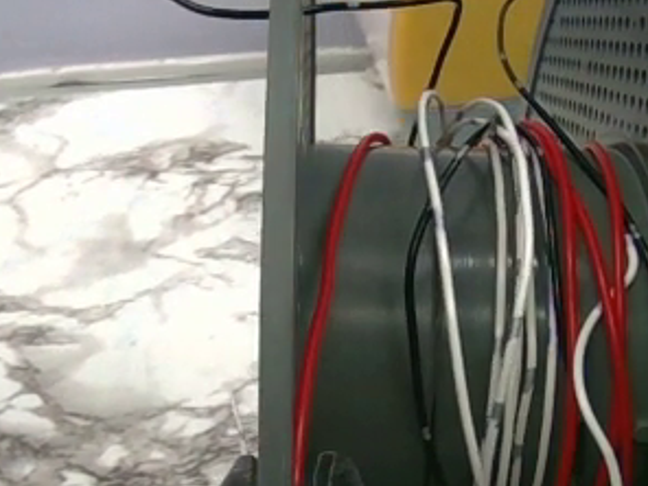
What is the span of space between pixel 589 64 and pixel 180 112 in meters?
0.500

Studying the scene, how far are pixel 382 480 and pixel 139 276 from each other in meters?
0.434

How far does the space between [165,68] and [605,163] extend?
0.572 meters

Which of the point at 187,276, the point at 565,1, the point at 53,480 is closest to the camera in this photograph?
the point at 565,1

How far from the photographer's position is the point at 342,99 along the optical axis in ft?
2.248

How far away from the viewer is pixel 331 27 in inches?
27.94

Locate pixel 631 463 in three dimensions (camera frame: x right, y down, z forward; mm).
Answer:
(51, 36, 152)

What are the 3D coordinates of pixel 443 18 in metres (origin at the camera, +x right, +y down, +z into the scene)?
(0.060, -0.112, 0.493)

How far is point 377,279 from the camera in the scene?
6.26 inches

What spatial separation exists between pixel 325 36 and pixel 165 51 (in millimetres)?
117

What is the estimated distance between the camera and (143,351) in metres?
0.535

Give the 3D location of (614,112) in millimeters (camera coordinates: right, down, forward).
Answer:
(56, -25, 187)

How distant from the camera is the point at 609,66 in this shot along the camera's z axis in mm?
192

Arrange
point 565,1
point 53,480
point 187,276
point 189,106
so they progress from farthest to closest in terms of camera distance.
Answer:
point 189,106 > point 187,276 > point 53,480 > point 565,1

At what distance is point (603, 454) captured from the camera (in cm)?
14.8

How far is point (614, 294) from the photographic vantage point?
6.05 inches

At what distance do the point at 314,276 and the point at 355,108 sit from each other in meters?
0.532

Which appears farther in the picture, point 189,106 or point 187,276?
point 189,106

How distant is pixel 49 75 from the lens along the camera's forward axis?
0.705 meters

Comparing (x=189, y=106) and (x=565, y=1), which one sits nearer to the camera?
(x=565, y=1)

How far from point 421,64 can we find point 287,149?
41.3 centimetres

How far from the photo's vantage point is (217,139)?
2.160ft
